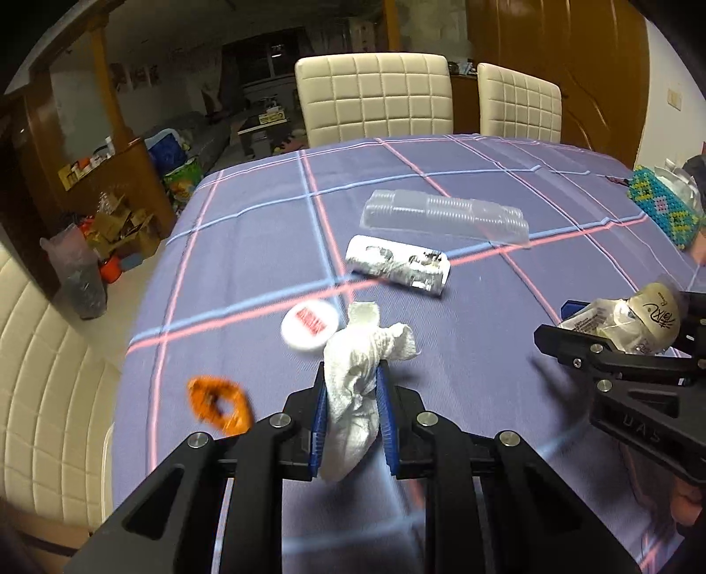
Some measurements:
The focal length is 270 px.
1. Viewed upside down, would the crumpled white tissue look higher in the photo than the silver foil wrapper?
yes
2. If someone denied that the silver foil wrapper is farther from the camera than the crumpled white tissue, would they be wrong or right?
wrong
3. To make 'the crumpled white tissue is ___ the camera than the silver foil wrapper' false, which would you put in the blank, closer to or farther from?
farther from
